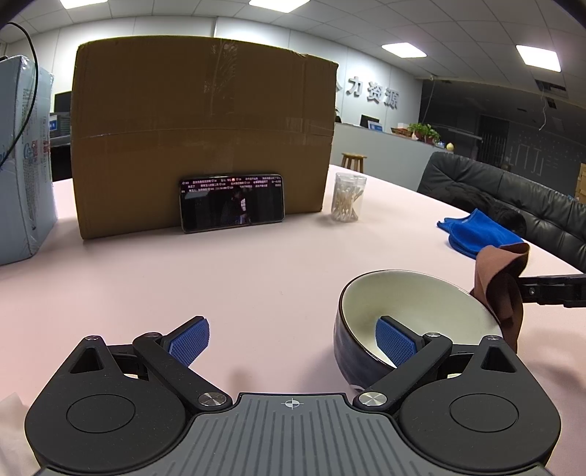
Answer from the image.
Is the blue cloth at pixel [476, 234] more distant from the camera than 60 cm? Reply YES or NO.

NO

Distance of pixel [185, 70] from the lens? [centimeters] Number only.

29

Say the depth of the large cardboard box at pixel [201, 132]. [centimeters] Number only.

34

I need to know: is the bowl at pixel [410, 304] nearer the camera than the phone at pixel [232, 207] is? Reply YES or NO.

YES

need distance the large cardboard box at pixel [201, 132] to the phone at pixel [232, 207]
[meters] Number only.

0.12

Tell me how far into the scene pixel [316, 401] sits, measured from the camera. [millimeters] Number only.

61

